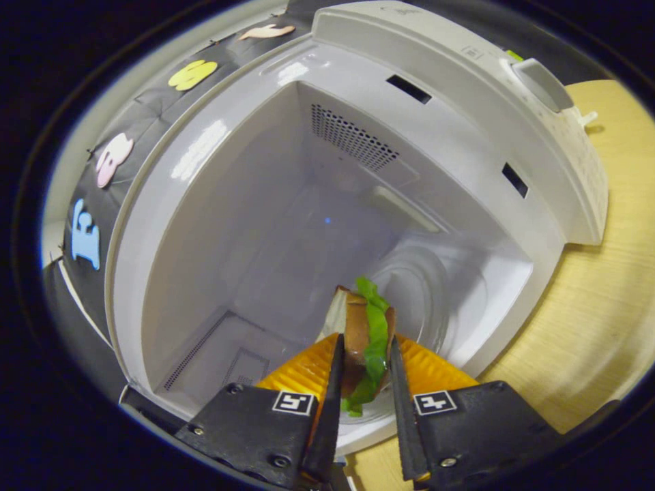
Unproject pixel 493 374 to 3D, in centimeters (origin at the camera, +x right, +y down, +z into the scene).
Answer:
(11.4, 10.6, 9.3)

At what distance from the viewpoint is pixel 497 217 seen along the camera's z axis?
83mm

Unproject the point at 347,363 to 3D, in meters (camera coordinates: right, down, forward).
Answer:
(0.009, 0.074, 0.104)

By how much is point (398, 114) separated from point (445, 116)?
24 millimetres

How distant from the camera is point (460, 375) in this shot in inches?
2.66

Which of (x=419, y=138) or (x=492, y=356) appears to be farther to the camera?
(x=492, y=356)

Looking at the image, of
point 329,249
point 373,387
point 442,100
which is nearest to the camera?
point 442,100

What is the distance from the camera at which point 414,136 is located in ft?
0.25

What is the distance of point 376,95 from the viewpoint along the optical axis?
0.234 ft

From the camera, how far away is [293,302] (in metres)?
0.33

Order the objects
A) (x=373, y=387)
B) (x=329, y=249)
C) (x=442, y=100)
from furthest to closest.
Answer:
(x=329, y=249) > (x=373, y=387) > (x=442, y=100)

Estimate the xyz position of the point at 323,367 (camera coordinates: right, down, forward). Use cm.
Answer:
(-0.4, 6.8, 9.2)

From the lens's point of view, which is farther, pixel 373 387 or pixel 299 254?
pixel 299 254

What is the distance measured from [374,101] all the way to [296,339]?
374mm

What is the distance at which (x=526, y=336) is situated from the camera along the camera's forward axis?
8.9 centimetres

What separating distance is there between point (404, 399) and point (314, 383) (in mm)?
39

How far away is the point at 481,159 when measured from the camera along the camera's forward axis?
0.250ft

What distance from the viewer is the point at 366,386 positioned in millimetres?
98

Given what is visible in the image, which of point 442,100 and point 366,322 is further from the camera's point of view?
point 366,322

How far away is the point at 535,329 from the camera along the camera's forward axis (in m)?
0.09

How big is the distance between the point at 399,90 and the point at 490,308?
15.2 cm

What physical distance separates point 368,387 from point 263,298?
0.26m

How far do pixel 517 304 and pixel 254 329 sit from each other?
354 mm
